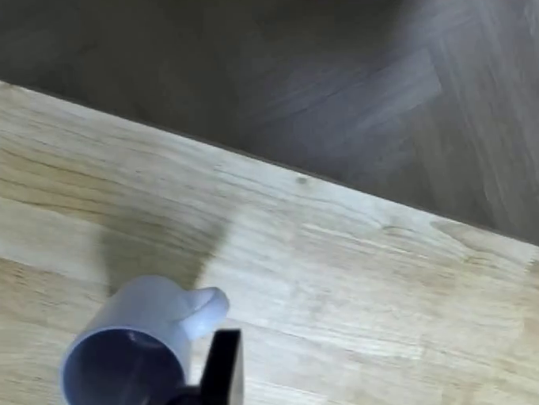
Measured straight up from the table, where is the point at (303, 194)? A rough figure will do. It's 0 inches up.
